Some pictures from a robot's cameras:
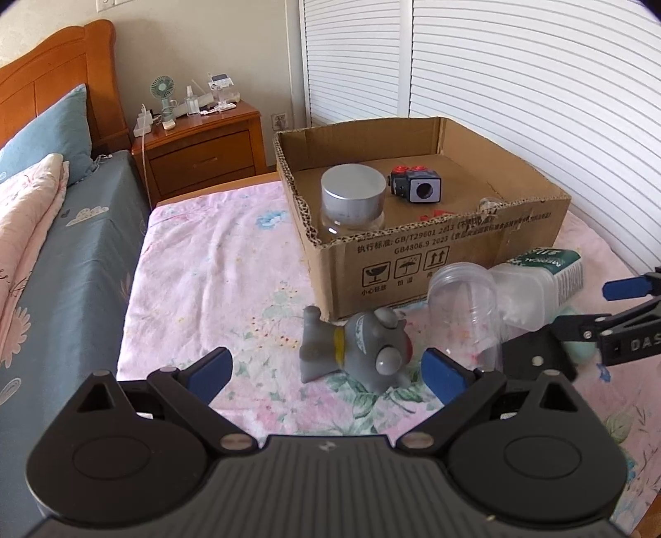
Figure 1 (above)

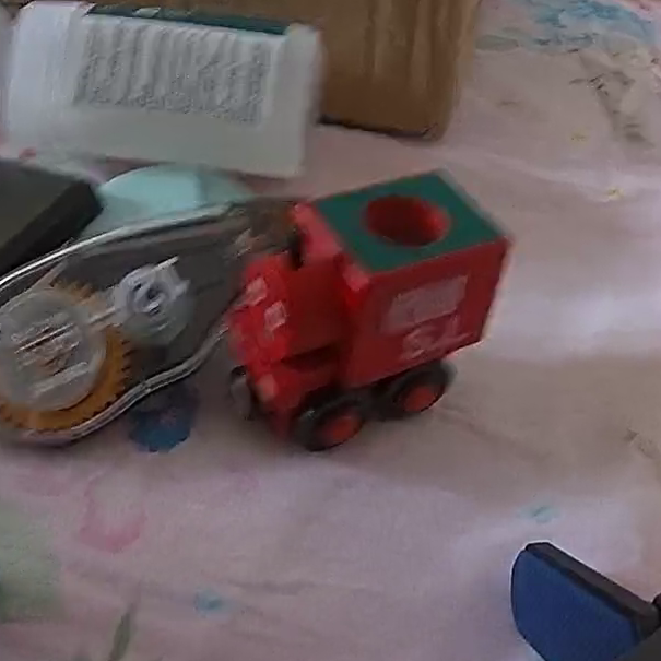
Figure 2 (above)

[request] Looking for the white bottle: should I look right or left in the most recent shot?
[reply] left
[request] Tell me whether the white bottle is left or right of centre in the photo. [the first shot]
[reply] right
